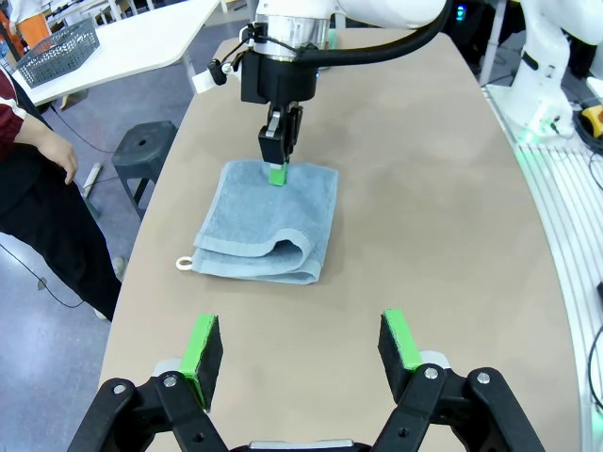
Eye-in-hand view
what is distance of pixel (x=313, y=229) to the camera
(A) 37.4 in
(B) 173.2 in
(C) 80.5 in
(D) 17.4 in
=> D
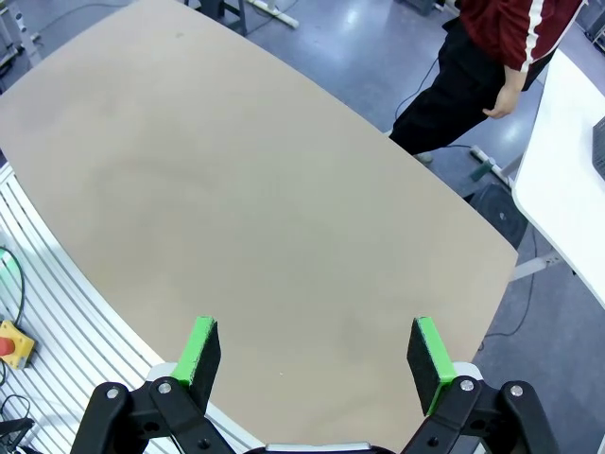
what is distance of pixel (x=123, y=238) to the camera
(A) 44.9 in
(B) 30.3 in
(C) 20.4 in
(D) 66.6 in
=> C
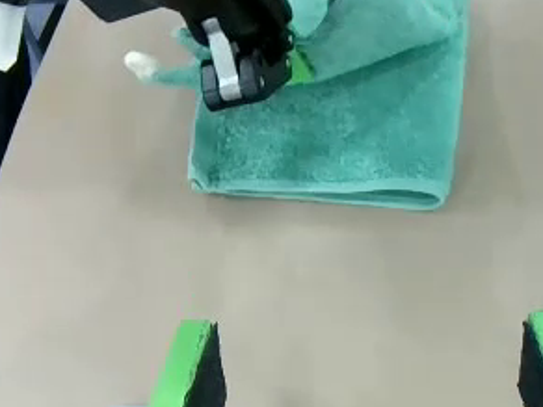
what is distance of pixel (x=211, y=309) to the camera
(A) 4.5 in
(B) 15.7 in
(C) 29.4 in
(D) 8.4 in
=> B
